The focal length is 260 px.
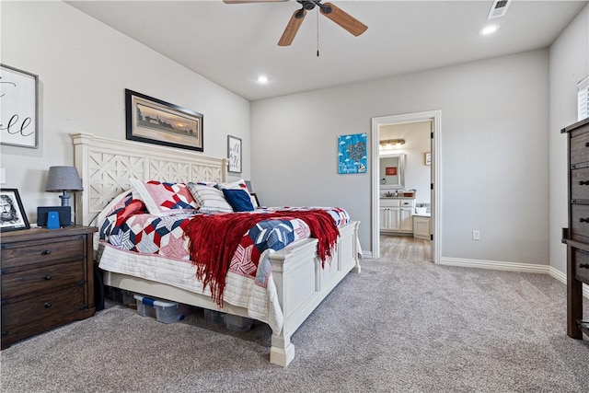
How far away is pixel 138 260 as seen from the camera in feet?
6.84

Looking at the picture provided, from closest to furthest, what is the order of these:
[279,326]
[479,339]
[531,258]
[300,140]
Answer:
[279,326] → [479,339] → [531,258] → [300,140]

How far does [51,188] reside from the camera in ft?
6.72

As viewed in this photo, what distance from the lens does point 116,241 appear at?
7.23 feet

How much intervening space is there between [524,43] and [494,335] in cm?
320

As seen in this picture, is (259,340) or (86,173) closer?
(259,340)

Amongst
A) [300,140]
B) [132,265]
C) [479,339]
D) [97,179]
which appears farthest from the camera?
[300,140]

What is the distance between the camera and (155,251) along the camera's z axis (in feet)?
6.60

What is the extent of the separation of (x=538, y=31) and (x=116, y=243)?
15.1ft

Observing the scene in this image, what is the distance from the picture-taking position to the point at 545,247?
3.16m

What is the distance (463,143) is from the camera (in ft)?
11.5

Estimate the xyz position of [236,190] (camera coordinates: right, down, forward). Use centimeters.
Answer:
(-66, -7, 305)

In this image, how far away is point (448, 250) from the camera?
3582 millimetres

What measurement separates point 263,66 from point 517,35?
2.89m

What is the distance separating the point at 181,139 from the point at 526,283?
4.32 metres

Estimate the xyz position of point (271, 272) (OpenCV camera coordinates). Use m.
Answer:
(-0.13, 0.44, 1.51)

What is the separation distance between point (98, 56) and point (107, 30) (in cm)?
30

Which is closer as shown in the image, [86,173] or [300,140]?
[86,173]

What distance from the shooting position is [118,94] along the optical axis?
9.01 ft

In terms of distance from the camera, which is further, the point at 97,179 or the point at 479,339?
the point at 97,179

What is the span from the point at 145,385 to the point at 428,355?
5.10 feet

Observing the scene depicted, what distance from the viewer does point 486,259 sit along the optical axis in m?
3.41

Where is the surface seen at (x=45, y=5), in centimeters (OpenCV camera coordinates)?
(-206, -159, 220)
